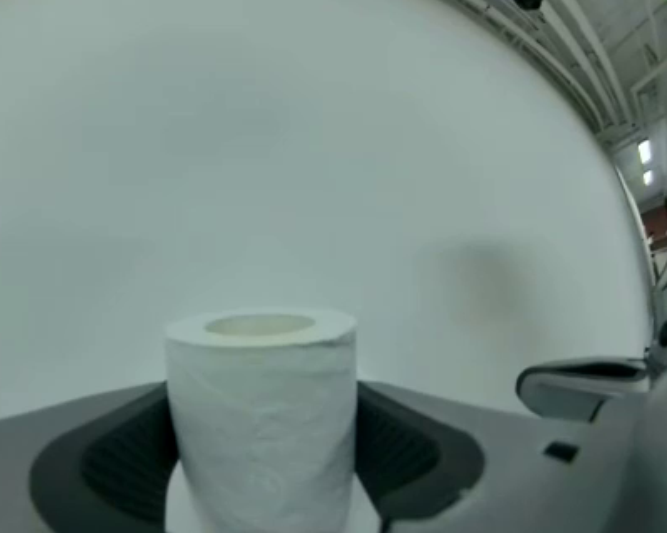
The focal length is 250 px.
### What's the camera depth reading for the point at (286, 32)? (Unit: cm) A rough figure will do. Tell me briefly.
Looks like 30cm.

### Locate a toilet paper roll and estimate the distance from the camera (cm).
(259, 393), 6cm

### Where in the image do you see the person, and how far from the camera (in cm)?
The camera can't see the person from here.

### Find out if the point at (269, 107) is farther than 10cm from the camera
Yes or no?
Yes

